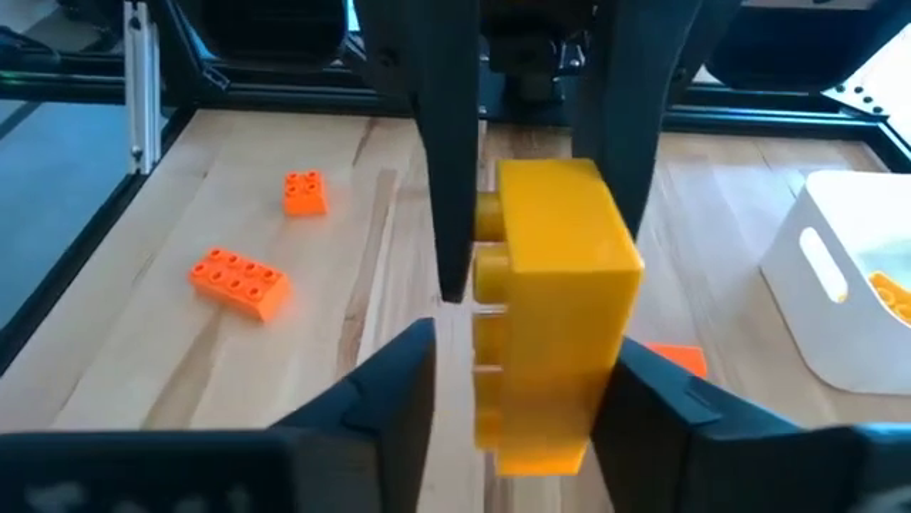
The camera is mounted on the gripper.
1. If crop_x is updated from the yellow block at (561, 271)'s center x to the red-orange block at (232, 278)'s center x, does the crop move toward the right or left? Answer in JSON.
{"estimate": "left"}
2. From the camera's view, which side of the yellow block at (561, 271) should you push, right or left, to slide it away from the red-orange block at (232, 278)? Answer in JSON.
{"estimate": "left"}
